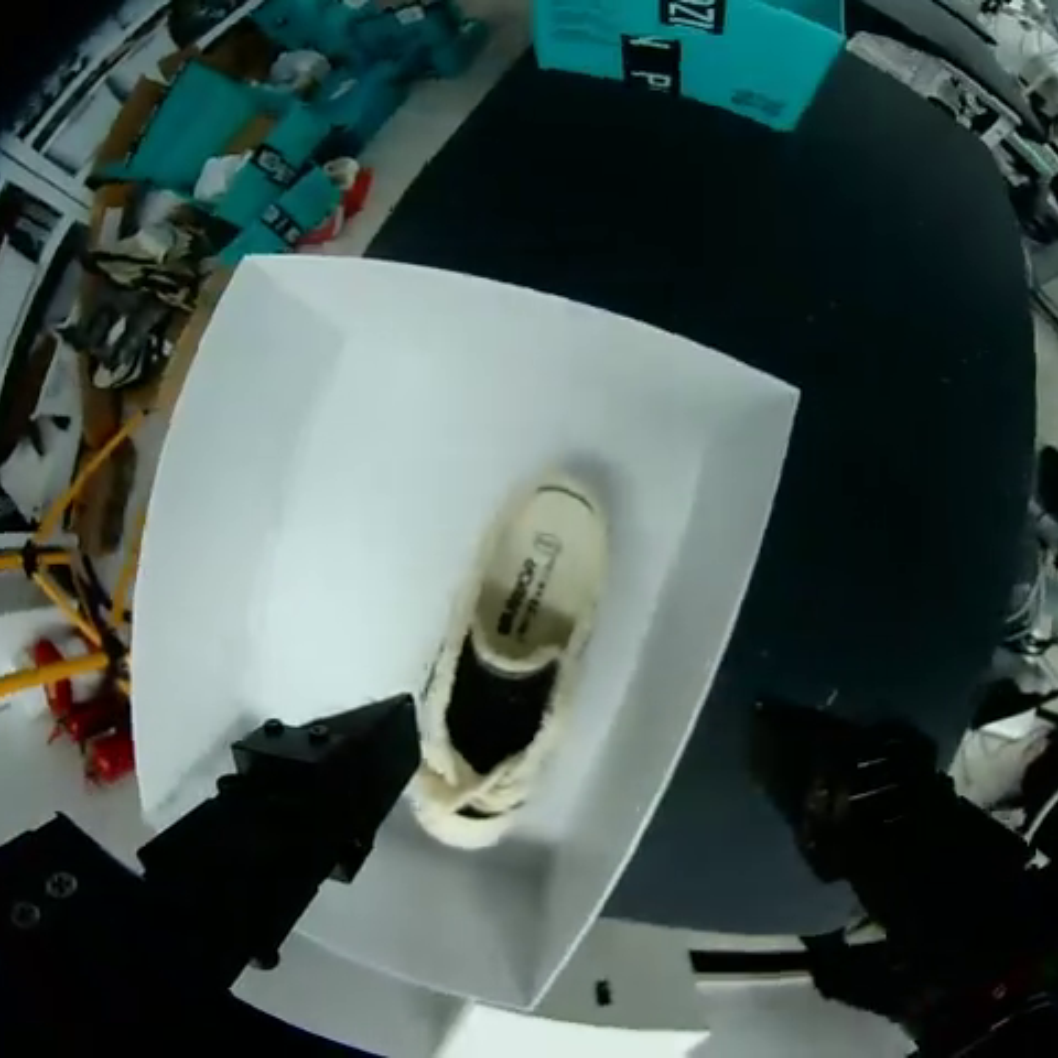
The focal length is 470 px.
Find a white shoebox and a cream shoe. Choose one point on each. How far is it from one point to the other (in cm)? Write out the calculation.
White shoebox: at (307, 441), depth: about 30.8 cm
Cream shoe: at (508, 664), depth: about 23.8 cm
Gap in the image plane: about 22.3 cm
Depth gap = 30.8 - 23.8 = 7.0 cm
Total distance = sqrt(gap in the image plane^2 + depth gap^2) = sqrt(22.3^2 + 7.0^2) = 23.4 cm
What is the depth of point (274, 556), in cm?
30.9
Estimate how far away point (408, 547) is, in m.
0.31
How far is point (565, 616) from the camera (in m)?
0.29
